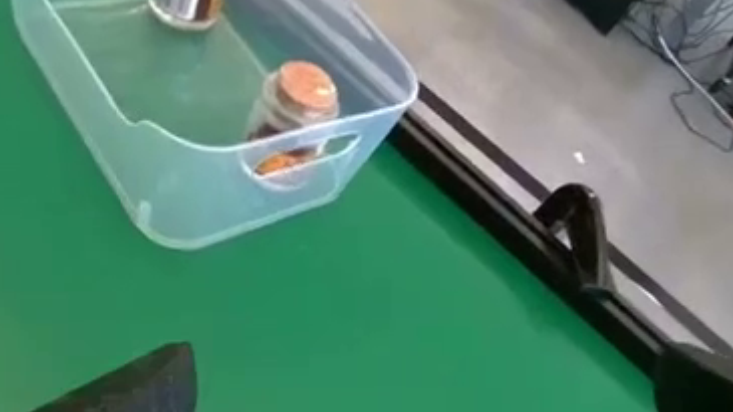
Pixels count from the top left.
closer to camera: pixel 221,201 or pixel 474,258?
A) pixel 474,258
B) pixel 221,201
B
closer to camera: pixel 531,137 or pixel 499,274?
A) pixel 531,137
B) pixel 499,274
B
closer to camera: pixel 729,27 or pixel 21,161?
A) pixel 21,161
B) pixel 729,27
A
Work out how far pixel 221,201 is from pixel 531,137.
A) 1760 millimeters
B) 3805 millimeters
A
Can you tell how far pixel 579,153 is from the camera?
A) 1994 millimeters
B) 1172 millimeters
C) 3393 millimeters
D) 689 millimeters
A
